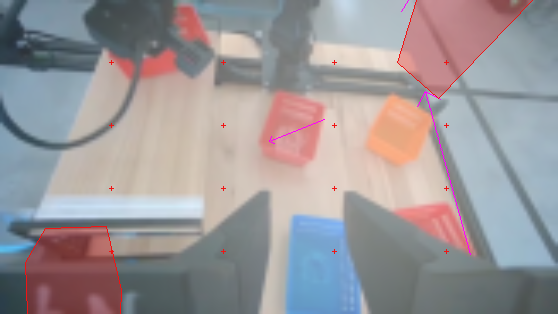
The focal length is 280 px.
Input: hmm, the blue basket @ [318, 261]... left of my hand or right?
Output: Right.
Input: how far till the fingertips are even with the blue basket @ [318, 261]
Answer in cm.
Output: Roughly 30.9 centimeters.
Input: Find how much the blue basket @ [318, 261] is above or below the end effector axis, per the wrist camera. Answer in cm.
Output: Roughly 29.9 centimeters down.
